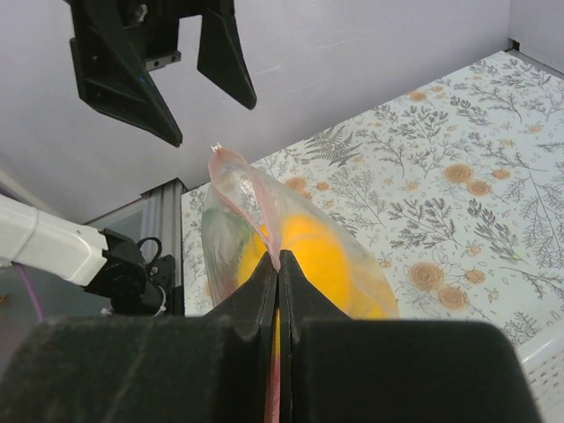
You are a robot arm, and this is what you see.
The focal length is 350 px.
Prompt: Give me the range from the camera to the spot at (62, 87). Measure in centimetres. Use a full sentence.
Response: The spot at (62, 87) sits 58 cm from the camera.

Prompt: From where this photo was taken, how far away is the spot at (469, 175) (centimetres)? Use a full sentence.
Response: In this image, the depth of the spot at (469, 175) is roughly 50 cm.

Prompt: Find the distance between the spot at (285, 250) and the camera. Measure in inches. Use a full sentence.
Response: The spot at (285, 250) is at a depth of 6 in.

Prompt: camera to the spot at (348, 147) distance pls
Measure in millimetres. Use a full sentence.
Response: The spot at (348, 147) has a depth from the camera of 637 mm.

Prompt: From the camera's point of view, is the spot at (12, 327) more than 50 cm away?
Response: yes

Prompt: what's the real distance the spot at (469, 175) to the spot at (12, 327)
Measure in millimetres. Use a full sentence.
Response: The direct distance between the spot at (469, 175) and the spot at (12, 327) works out to 834 mm.

